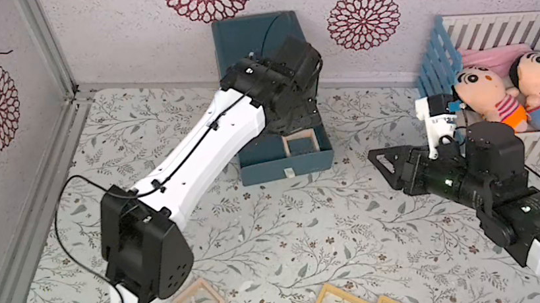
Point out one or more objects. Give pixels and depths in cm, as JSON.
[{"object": "blue dressed plush doll", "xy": [539, 76], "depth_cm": 104.1}]
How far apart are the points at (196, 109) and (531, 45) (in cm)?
81.4
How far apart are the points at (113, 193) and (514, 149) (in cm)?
46.5
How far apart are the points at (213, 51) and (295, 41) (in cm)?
36.9
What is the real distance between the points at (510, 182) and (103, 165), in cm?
82.8
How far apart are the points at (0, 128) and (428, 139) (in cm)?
83.2
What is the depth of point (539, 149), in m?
1.045
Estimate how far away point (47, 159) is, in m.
1.161
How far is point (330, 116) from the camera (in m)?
1.184
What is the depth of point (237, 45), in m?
1.004
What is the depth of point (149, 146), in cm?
112.6
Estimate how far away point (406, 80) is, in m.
1.277
